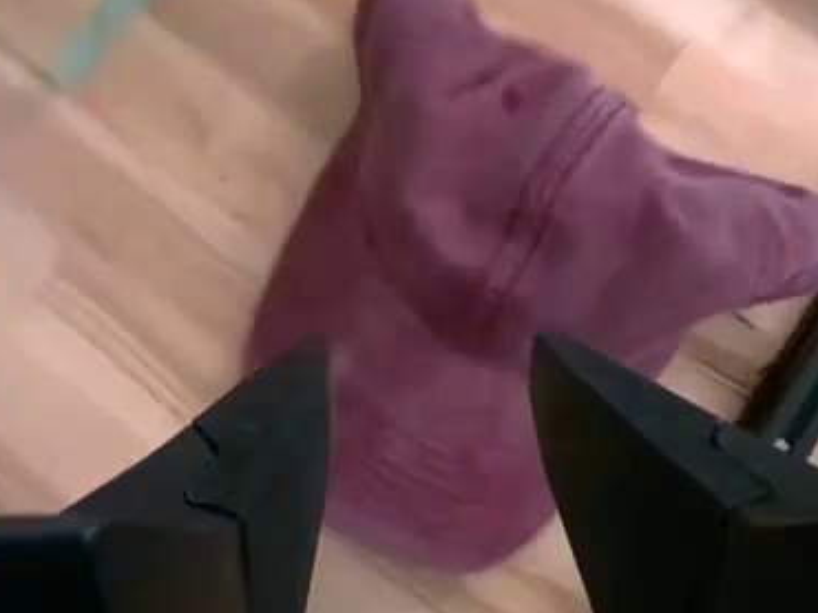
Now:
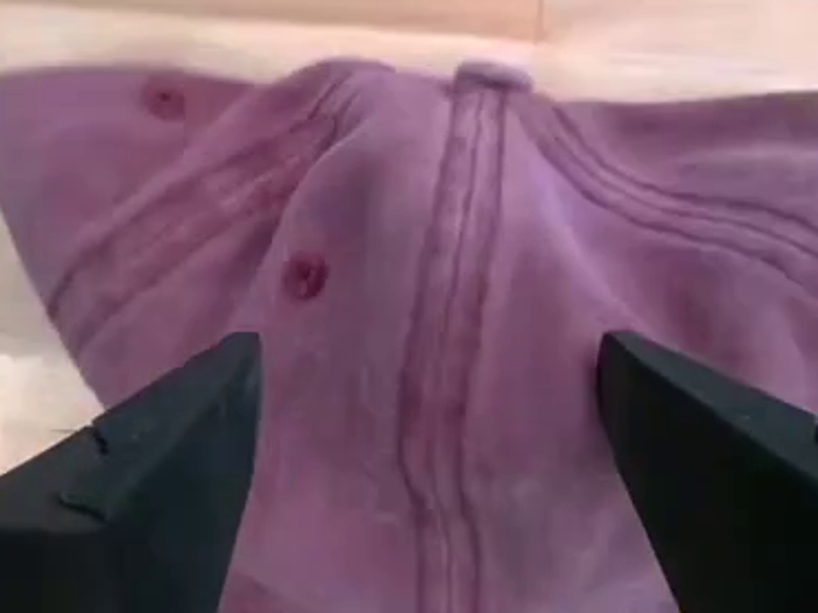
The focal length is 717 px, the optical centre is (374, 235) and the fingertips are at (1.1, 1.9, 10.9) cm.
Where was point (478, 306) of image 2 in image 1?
[574, 165]
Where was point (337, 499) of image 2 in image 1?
[467, 211]
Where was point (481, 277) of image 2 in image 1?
[580, 155]
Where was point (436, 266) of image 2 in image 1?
[568, 131]
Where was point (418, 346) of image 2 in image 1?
[542, 164]
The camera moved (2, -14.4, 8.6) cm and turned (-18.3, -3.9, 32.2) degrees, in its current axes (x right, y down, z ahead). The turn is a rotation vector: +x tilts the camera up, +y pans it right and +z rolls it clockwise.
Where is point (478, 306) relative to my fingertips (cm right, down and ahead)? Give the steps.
Match in image 1: (574, 165)
Lens distortion: small
Without the rotation = (574, 165) rotated by (18.3, 3.9, -32.2) degrees = (505, -203)
Disparity in y = -203 − 306 = -509 px
Pixels from centre = -203 − 235 = -438 px
Depth = (focal length × move down − pixels from centre × move ahead) / disparity = (717 × (-14.4) − (-438) × 8.6) / (-509) = (-10324.8 − (-3766.8)) / (-509) = -6558 / (-509) = 12.9 cm
Right of the camera = (x − centre x) × depth / focal length = (478 − 374) × 12.9 / 717 = 1.9 cm
Down from the camera = (y − centre y) × depth / focal length = (306 − 235) × 12.9 / 717 = 1.3 cm
From the fingertips = (right, down, depth) − fingertips = (1.9, 1.3, 12.9) − (1.1, 1.9, 10.9) = (0.8, -0.6, 2.0) cm
Between the fingers? no
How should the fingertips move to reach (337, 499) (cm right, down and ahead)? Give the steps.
Match in image 1: (467, 211)
Lens distortion: small
Without the rotation = (467, 211) rotated by (18.3, 3.9, -32.2) degrees = (427, -84)
Disparity in y = -84 − 499 = -583 px
Pixels from centre = -84 − 235 = -319 px
Depth = (focal length × move down − pixels from centre × move ahead) / disparity = (717 × (-14.4) − (-319) × 8.6) / (-583) = (-10324.8 − (-2743.4)) / (-583) = -7581.4 / (-583) = 13.0 cm
Right of the camera = (x − centre x) × depth / focal length = (337 − 374) × 13.0 / 717 = -0.7 cm
Down from the camera = (y − centre y) × depth / focal length = (499 − 235) × 13.0 / 717 = 4.8 cm
From the fingertips = (right, down, depth) − fingertips = (-0.7, 4.8, 13.0) − (1.1, 1.9, 10.9) = (-1.8, 2.9, 2.1) cm
Between the fingers? no
